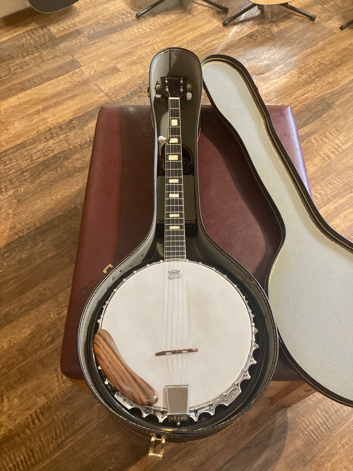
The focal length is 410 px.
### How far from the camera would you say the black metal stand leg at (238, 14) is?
roughly 198 cm

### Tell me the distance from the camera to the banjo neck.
roughly 97 cm

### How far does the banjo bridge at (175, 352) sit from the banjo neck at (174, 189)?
roughly 38 cm

